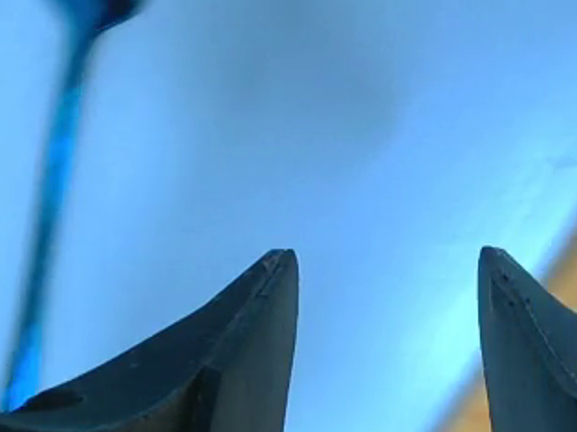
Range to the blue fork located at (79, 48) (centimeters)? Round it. about 18 cm
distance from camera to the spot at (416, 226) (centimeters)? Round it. about 19 cm
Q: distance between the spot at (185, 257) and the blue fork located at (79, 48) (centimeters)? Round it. about 6 cm
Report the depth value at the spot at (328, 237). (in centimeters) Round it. about 20 cm
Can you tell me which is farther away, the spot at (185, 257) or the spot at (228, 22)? the spot at (185, 257)
